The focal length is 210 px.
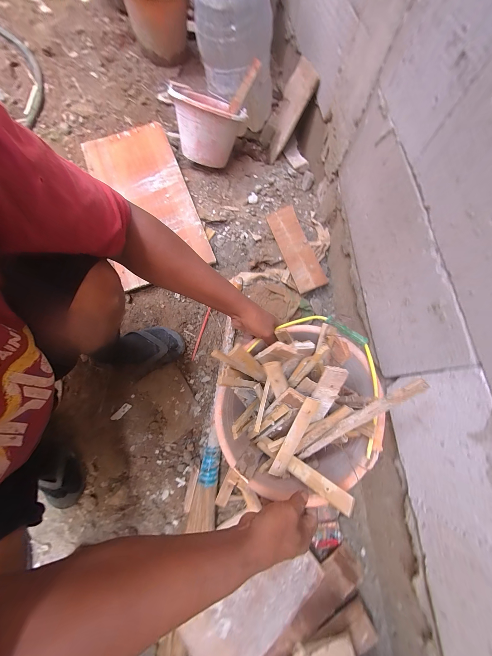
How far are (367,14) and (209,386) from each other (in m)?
0.98

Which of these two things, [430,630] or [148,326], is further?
[148,326]

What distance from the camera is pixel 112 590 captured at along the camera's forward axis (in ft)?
0.68

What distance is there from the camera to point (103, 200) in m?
0.25

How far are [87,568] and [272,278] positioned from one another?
2.277 ft

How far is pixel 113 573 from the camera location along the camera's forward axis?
21.8cm

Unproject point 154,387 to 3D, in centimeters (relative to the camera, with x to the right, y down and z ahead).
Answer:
(-27.3, 17.7, 63.5)

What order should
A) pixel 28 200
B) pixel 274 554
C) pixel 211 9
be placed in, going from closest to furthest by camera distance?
1. pixel 28 200
2. pixel 274 554
3. pixel 211 9

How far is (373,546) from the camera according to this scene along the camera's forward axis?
20.08 inches

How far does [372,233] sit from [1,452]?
707mm

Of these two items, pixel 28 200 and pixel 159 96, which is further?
pixel 159 96

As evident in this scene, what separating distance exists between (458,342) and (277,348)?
9.99 inches

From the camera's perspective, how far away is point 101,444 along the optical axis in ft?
1.95

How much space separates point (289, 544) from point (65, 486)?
0.62m

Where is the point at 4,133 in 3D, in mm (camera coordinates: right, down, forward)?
(-177, -143, 157)

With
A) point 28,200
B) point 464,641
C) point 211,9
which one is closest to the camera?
point 28,200

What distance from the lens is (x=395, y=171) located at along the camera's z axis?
41.7 centimetres

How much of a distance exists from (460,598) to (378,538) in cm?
21.7

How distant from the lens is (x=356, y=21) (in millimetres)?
510

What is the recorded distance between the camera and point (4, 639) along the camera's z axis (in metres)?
0.16

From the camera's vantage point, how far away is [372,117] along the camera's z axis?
471 millimetres

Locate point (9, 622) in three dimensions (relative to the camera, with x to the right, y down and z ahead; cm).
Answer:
(-18.8, 23.4, 17.0)

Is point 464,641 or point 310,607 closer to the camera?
point 464,641
